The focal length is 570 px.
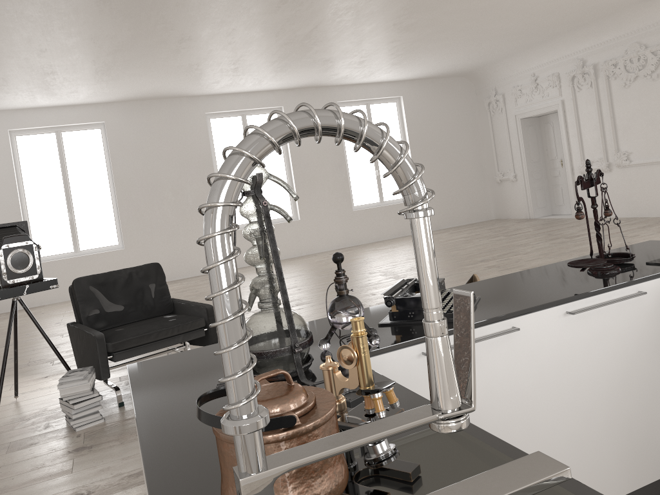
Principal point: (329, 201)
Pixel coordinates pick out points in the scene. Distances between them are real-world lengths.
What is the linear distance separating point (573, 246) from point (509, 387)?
741 cm

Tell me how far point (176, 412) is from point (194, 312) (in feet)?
11.8

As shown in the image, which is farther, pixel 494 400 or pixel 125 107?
pixel 125 107

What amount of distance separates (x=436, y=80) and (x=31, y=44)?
387 inches

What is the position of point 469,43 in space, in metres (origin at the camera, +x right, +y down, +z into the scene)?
(2.71, -3.08, 11.07)

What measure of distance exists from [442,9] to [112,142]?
707cm

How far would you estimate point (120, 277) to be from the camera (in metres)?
5.17

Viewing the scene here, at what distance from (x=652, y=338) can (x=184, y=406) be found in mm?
1795

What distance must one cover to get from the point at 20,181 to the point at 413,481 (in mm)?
11882

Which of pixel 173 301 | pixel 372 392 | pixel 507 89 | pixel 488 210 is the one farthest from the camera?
pixel 488 210

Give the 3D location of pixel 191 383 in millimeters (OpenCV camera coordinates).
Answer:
(-415, 546, 1710)

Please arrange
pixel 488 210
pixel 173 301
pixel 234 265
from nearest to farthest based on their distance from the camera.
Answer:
pixel 234 265, pixel 173 301, pixel 488 210

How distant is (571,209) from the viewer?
12566mm

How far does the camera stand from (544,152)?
13.9m

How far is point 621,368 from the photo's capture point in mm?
2161

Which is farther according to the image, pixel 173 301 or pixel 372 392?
pixel 173 301

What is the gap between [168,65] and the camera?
30.8ft

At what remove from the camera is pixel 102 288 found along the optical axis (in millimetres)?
5042

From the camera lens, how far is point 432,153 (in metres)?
14.4

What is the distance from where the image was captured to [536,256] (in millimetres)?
8325

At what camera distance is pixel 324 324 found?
2.22m

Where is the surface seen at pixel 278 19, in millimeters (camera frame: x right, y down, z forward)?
(-701, -2503, 7797)

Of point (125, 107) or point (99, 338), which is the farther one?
point (125, 107)
